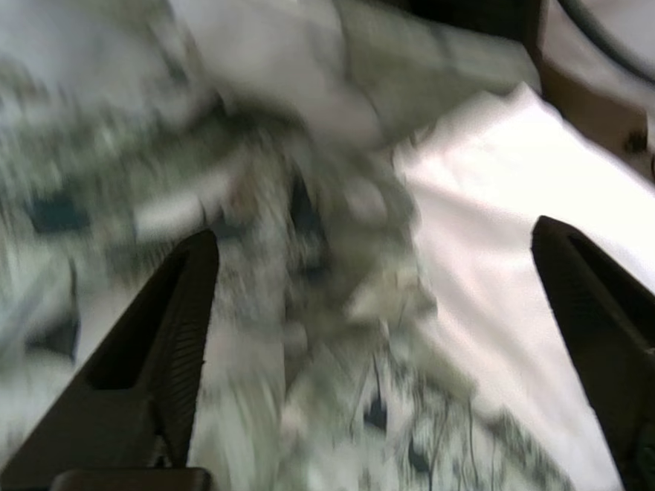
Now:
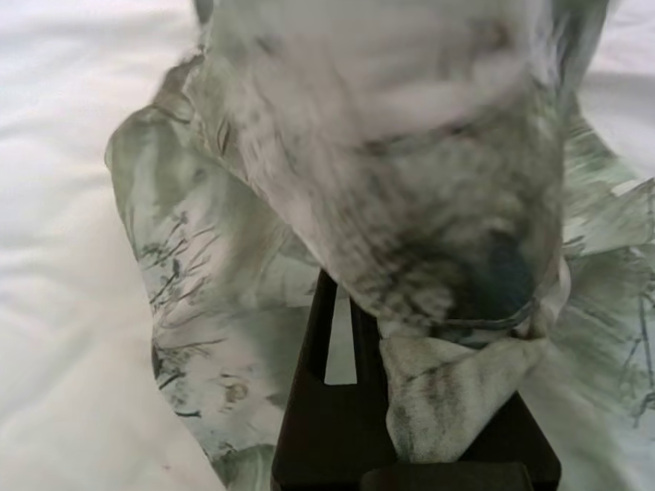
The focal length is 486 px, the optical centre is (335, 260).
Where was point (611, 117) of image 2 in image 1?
[436, 220]
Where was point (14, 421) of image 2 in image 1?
out of view
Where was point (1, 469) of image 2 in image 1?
out of view
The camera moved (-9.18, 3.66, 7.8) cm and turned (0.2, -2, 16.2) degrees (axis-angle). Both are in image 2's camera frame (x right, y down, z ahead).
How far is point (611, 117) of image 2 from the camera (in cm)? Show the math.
In image 1: (436, 220)
Lens distortion: small
Without the rotation = (436, 220) rotated by (-0.2, 2, -16.2) degrees = (438, 192)
Shift in x = 438 - 611 = -173 px
Pixels from centre = 438 - 335 = 103 px
Depth = (focal length * move right - pixels from centre * move ahead) / shift = (486 * (-9.18) - 103 * 7.8) / (-173) = (-4461.48 - 803.4) / (-173) = -5264.88 / (-173) = 30.4 cm
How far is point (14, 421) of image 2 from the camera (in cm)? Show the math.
In image 1: out of view, so can't triangulate
Depth by eye: about 23.2 cm
